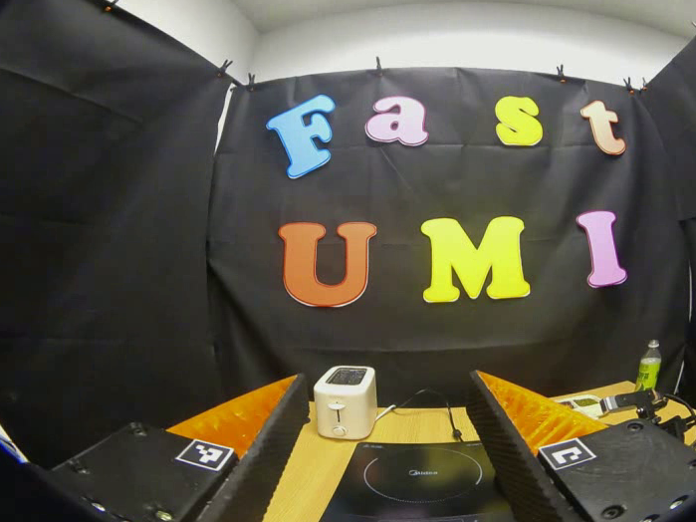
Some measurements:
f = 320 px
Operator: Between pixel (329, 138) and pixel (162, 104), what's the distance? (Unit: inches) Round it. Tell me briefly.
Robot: From pixel (329, 138) to pixel (162, 104) it is 24 in.
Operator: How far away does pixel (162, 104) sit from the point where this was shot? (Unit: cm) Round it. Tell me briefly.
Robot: Measured from the camera, pixel (162, 104) is 80 cm away.
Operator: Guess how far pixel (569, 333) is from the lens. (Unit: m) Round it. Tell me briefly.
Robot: The estimated depth of pixel (569, 333) from the camera is 0.80 m.
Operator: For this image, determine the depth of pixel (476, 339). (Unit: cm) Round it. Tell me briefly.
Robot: The distance between the lens and pixel (476, 339) is 88 cm.
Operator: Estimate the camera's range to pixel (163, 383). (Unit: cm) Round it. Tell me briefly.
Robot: The distance from the camera to pixel (163, 383) is 74 cm.
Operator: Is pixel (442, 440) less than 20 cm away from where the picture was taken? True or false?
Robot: false
